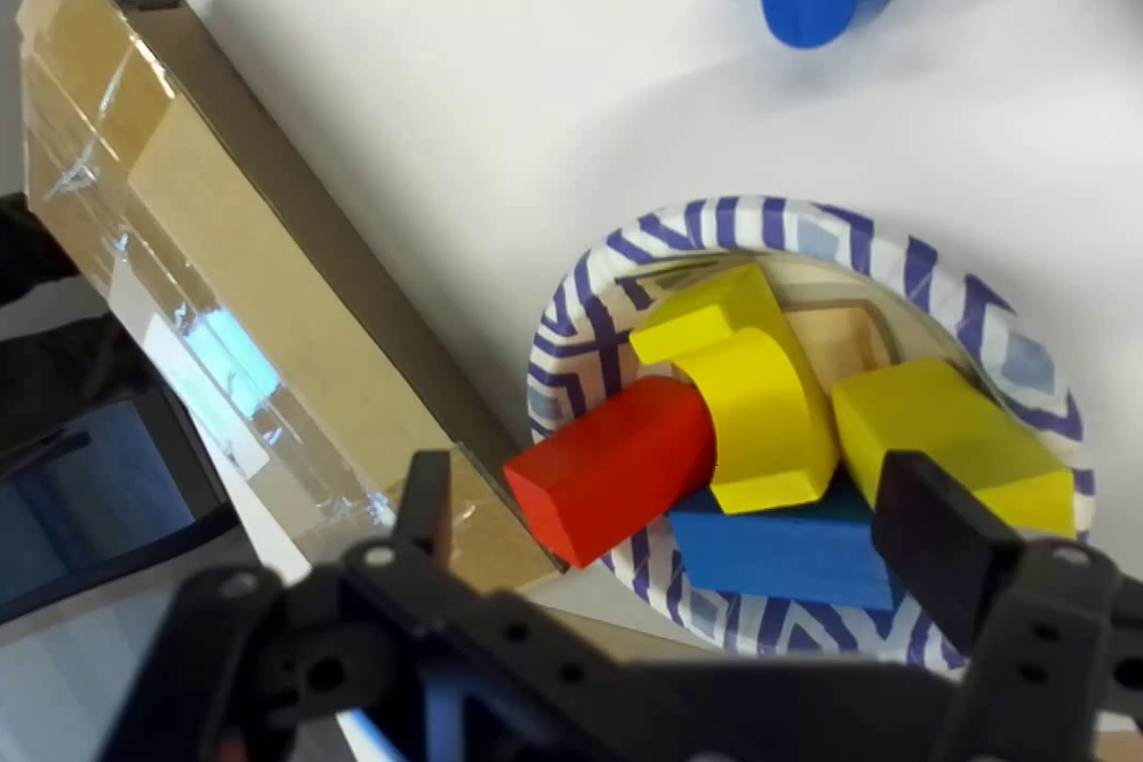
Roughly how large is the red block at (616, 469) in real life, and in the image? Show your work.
Real size ≈ 6.2 cm
Edges: (529, 525), (707, 413)
Size in pixels = √((707 - 529)² + (525 - 413)²) = 210 px
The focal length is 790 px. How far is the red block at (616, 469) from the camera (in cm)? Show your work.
Distance = focal length · real size / size in pixels = 790 · 6.2 / 210 = 23.3 cm
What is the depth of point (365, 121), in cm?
28.7
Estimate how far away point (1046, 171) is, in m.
0.181
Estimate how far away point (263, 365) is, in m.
0.281
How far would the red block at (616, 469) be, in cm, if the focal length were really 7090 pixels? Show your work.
Distance = focal length · real size / size in pixels = 7090 · 6.2 / 210 = 209.3 cm
